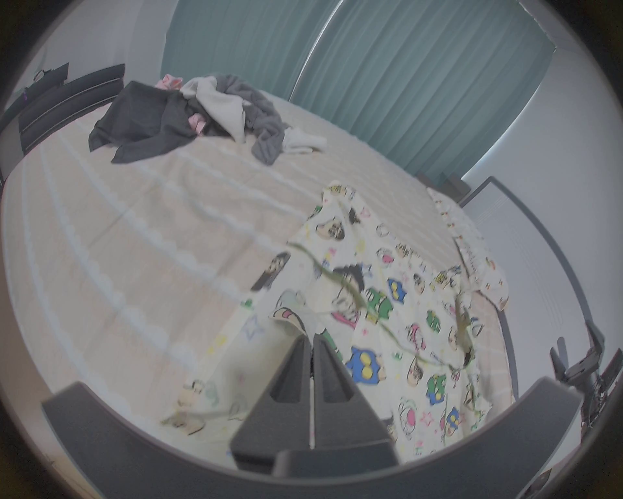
Q: Which is closest to the camera between the point at (264, 343) and the point at (181, 206)?
A: The point at (264, 343).
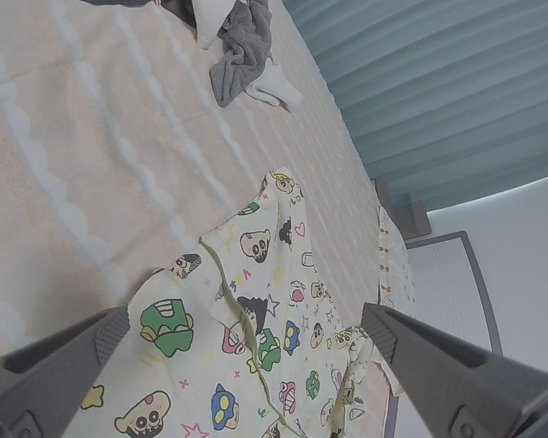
Q: Which is closest to the camera between the point at (269, 154) and the point at (297, 360)?
A: The point at (297, 360).
